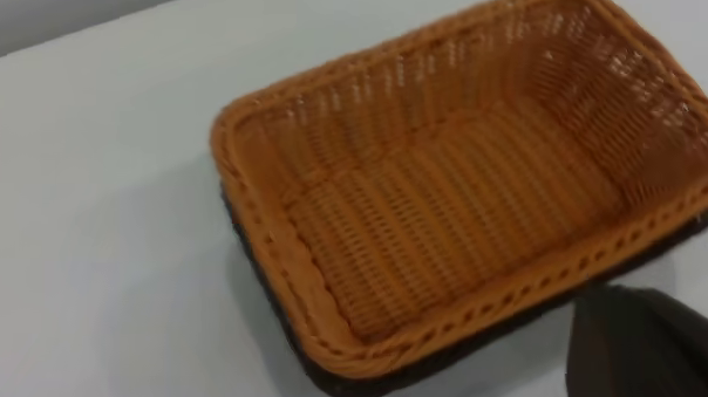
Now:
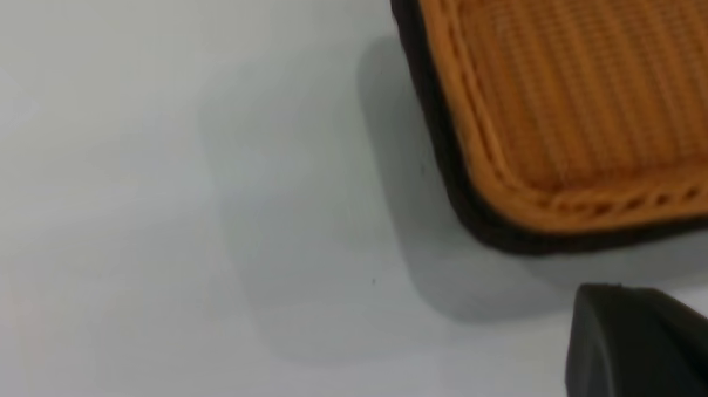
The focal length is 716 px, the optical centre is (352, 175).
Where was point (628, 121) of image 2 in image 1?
[437, 262]
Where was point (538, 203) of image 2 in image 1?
[357, 358]
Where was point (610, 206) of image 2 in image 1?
[409, 345]
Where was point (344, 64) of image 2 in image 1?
[211, 266]
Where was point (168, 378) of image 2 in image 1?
out of view
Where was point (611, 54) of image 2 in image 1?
[412, 212]
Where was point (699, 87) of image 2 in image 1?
[484, 221]
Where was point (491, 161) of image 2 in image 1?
[316, 334]
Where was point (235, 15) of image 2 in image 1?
[109, 248]
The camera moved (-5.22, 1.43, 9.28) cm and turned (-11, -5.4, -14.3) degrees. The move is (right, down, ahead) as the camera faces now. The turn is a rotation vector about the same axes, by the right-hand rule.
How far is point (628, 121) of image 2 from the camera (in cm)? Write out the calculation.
In image 1: (437, 262)
Lens distortion: small
Corrected for the turn = (437, 262) rotated by (11, 5.4, 14.3) degrees = (498, 153)
Disparity in x = 498 - 628 = -130 px
Pixels from centre = 498 - 352 = 146 px
Depth = (focal length × move right - pixels from centre × move ahead) / disparity = (716 × (-5.22) - 146 × 9.28) / (-130) = (-3737.52 - 1354.88) / (-130) = -5092.4 / (-130) = 39.2 cm
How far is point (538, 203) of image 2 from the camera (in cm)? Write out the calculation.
In image 1: (357, 358)
Lens distortion: small
Corrected for the turn = (357, 358) rotated by (11, 5.4, 14.3) degrees = (396, 222)
Disparity in x = 396 - 538 = -142 px
Pixels from centre = 396 - 352 = 44 px
Depth = (focal length × move right - pixels from centre × move ahead) / disparity = (716 × (-5.22) - 44 × 9.28) / (-142) = (-3737.52 - 408.32) / (-142) = -4145.84 / (-142) = 29.2 cm
